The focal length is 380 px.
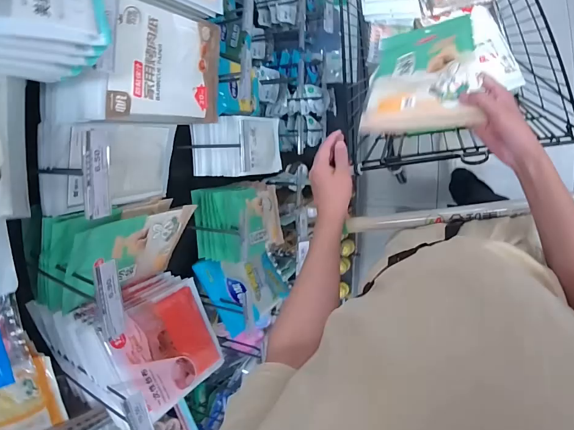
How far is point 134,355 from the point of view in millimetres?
590

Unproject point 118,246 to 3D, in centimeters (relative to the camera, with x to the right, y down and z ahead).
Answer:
(-27.8, 5.5, 57.4)

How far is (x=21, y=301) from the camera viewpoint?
0.606 meters

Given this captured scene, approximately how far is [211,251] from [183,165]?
0.196m

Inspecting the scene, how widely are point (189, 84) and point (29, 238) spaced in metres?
0.420

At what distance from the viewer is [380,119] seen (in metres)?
0.500

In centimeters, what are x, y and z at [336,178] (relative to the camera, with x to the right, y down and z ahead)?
(7.9, -5.8, 59.5)

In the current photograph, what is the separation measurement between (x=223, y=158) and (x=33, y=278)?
478 mm

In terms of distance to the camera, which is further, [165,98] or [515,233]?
[165,98]

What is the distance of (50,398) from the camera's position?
483 millimetres

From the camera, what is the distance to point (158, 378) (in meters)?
0.615

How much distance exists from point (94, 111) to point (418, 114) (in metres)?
0.446

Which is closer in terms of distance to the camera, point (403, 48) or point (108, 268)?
point (108, 268)

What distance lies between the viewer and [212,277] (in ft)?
2.830

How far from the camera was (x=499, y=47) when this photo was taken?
766 millimetres

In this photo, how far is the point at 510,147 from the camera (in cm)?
42.9

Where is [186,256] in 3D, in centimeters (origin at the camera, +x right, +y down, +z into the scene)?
(-22.7, 9.7, 82.5)

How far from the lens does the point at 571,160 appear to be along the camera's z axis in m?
1.172

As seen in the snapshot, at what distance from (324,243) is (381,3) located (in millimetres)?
707

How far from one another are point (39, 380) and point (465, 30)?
0.899 meters

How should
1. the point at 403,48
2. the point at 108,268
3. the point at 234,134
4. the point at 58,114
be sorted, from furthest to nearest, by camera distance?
the point at 234,134 → the point at 403,48 → the point at 58,114 → the point at 108,268

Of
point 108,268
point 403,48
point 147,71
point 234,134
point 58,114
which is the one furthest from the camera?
point 234,134

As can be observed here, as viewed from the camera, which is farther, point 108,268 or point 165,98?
point 165,98
